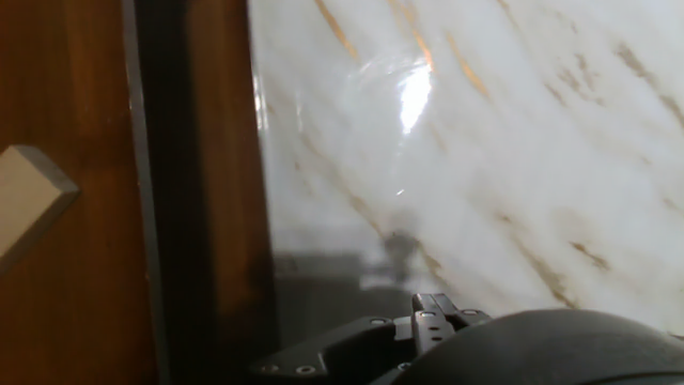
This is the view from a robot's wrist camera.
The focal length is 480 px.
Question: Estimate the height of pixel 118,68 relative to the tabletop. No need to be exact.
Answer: It's 27 cm up.

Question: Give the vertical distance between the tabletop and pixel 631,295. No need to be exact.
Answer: It's 0 cm up.

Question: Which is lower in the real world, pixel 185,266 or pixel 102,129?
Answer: Pixel 185,266 is lower.

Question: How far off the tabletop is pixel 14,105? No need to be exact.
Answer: Its height is 27 cm.

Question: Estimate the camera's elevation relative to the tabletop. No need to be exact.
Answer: The camera is at 45 cm.

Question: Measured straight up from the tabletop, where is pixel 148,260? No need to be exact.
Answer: It's 27 cm up.

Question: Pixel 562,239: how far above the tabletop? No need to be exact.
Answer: Its height is 0 cm.

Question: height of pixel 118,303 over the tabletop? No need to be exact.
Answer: Its height is 27 cm.

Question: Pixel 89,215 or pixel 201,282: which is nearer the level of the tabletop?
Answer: It's pixel 201,282.

